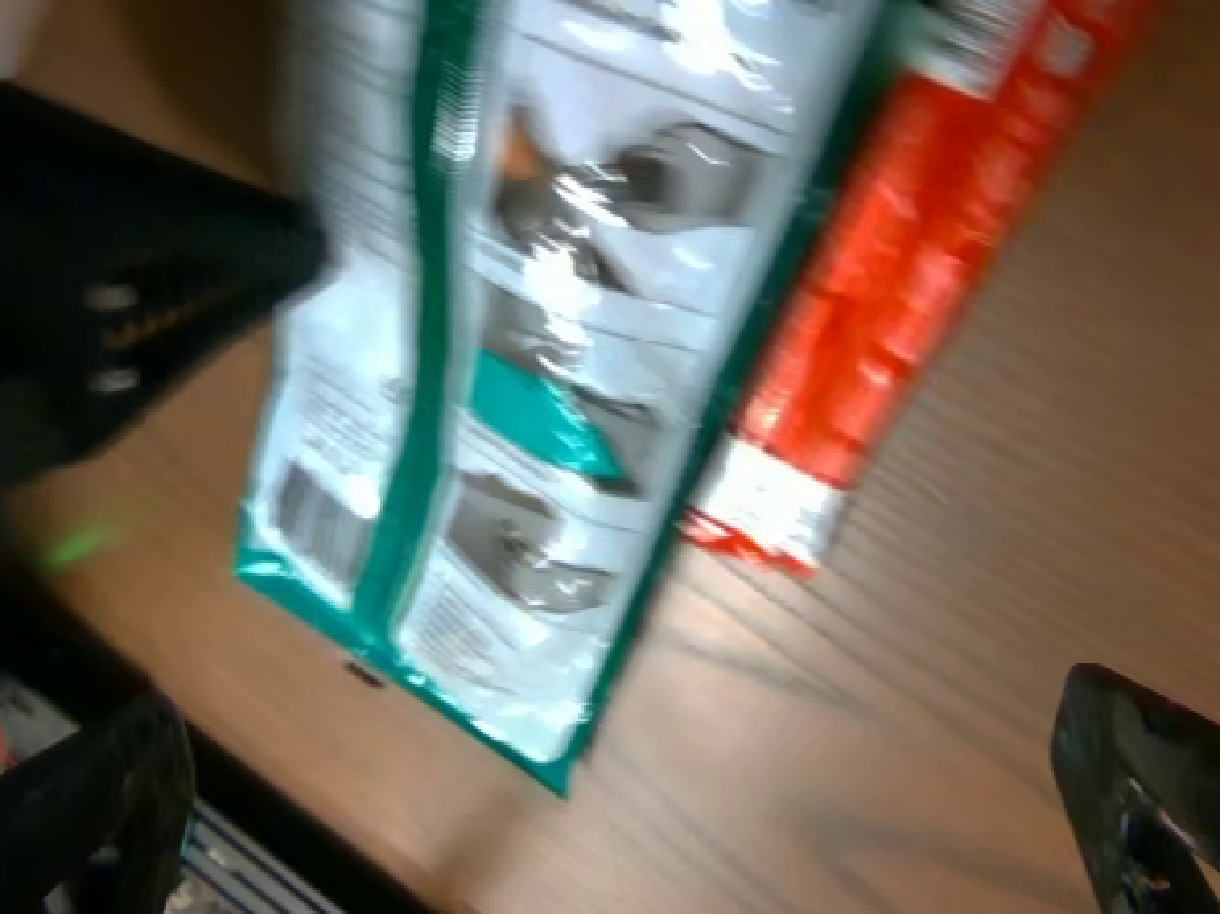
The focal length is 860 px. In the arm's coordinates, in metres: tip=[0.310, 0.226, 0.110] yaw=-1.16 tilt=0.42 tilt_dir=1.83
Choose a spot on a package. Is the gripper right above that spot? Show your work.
Package: at (566, 128)
Spot straight below the gripper: (812, 423)
Gap right in the image ≈ -0.058 m
Gap up in the image ≈ 0.063 m
Image right, in the arm's axes = (cos(yaw), sin(yaw)) = (cos(-1.16), sin(-1.16)) = (0.399, -0.917)
Image up, in the arm's axes = (-sin(yaw), cos(yaw)) = (0.917, 0.399)
Move = gap right * image right + gap up * image up = -0.058 * (0.399, -0.917) + 0.063 * (0.917, 0.399) = (0.035, 0.078) m
New position = tip + move = (0.310, 0.226) + (0.035, 0.078) = (0.345, 0.304) m
Length of the move = sqrt(0.035^2 + 0.078^2) = 0.085 m
Lined up (within 0.02 m)? 0.085 >= 0.02, so no
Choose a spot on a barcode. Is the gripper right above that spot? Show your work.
Barcode: at (326, 532)
Spot straight below the gripper: (812, 423)
Gap right in the image ≈ -0.148 m
Gap up in the image ≈ -0.059 m
Image right, in the arm's axes = (cos(yaw), sin(yaw)) = (cos(-1.16), sin(-1.16)) = (0.399, -0.917)
Image up, in the arm's axes = (-sin(yaw), cos(yaw)) = (0.917, 0.399)
Move = gap right * image right + gap up * image up = -0.148 * (0.399, -0.917) + (-0.059) * (0.917, 0.399) = (-0.113, 0.112) m
New position = tip + move = (0.310, 0.226) + (-0.113, 0.112) = (0.197, 0.338) m
Length of the move = sqrt((-0.113)^2 + 0.112^2) = 0.159 m
Lined up (within 0.02 m)? 0.159 >= 0.02, so no
